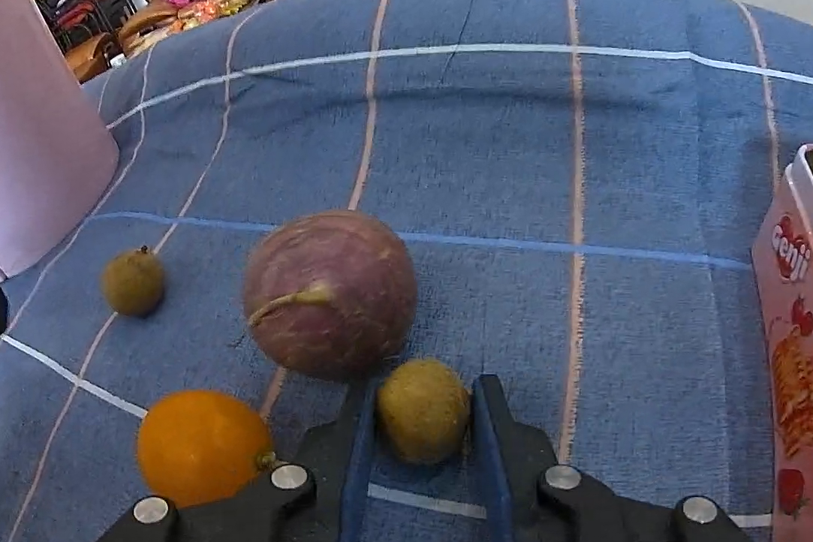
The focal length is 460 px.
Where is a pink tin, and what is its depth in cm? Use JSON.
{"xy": [805, 374], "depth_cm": 9.1}
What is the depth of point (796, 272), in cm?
10.6
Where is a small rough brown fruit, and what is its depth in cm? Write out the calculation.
Position in the image: (422, 422)
Opposite edges: (423, 358), (423, 465)
Size in pixels = 465 − 358 = 107 px
Actual size ≈ 2.7 cm
Distance from the camera = focal length × actual size / size in pixels = 460 × 2.7 / 107 = 11.6 cm
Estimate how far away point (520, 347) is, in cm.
13.7
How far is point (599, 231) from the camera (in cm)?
16.0
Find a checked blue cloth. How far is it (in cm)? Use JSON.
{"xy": [488, 142], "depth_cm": 18.4}
